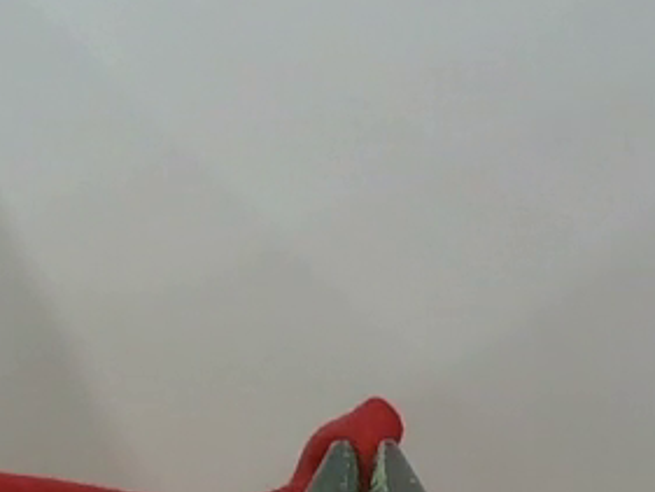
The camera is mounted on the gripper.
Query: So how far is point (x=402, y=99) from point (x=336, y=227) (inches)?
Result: approximately 5.1 in
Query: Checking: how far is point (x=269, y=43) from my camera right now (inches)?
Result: approximately 32.2 in
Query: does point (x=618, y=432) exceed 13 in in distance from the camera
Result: yes
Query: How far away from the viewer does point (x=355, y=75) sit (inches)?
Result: approximately 31.4 in
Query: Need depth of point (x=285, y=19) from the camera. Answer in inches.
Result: approximately 31.8 in
